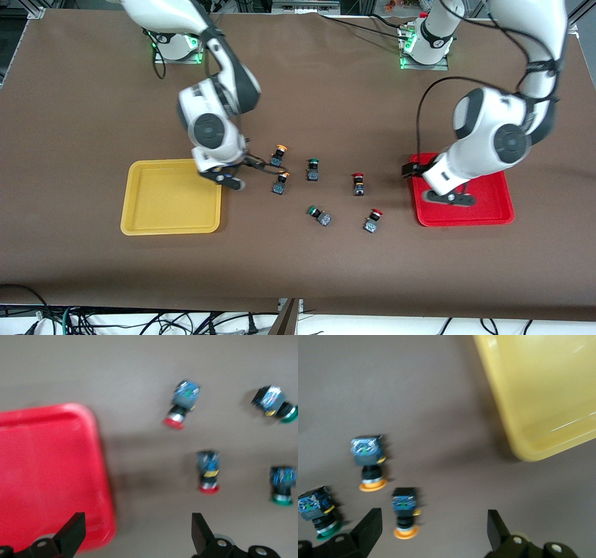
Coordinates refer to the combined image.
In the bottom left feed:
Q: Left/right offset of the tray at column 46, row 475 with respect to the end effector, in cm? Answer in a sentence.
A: Taken left-right from the claw, the tray at column 46, row 475 is located 18.0 cm left.
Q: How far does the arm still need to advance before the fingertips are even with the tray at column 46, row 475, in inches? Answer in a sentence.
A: Ignoring sideways offset, the tray at column 46, row 475 is ahead of the fingertips along the approach axis by 6.4 in.
